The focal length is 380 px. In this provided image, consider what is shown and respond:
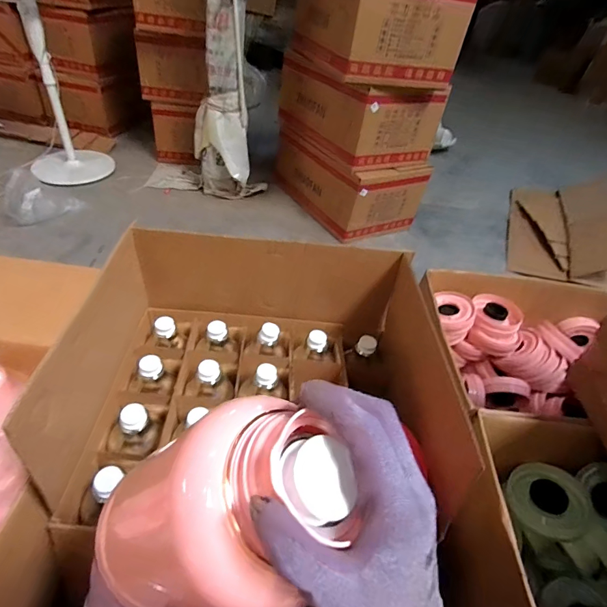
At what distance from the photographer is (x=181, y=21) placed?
171.1 centimetres

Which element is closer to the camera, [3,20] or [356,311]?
[356,311]

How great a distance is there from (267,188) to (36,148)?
146.6 centimetres

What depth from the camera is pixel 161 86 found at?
1.879 m

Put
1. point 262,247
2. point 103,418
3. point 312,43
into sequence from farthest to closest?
1. point 312,43
2. point 262,247
3. point 103,418

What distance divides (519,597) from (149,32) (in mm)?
2259

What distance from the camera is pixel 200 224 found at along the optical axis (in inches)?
70.13

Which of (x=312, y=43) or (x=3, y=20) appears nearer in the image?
(x=312, y=43)

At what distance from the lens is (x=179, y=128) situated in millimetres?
2036

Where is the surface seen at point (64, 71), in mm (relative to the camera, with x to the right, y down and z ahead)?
(-1292, -1258, 1978)

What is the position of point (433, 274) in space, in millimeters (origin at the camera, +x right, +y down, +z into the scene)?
(354, -81, 1052)

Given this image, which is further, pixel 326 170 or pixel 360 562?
pixel 326 170

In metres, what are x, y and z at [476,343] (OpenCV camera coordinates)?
(0.466, 0.106, 1.048)

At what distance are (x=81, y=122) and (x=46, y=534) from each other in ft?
7.681

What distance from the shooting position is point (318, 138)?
5.645ft

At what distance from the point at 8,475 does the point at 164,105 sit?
191.5 cm

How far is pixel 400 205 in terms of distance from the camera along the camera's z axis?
179.5cm

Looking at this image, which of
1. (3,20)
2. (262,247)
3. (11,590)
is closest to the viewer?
(11,590)

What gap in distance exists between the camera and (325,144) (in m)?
1.687

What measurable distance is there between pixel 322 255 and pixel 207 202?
48.53 inches

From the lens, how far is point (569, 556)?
72.3 cm

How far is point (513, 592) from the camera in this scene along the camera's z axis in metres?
0.522

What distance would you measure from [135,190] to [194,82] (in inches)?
25.21
